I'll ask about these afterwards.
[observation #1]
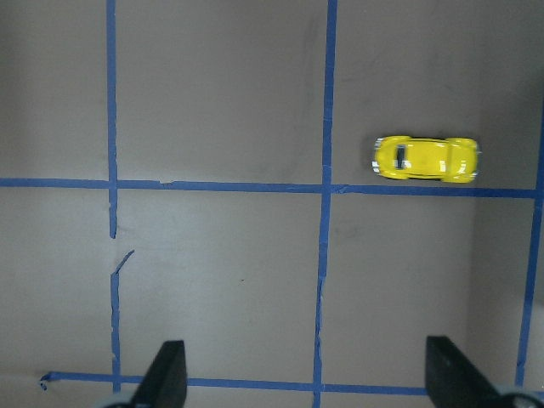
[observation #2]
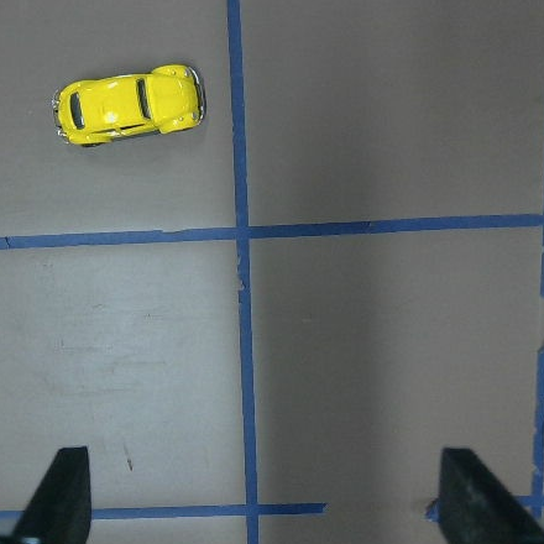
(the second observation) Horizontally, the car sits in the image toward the left.
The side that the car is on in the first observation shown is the right.
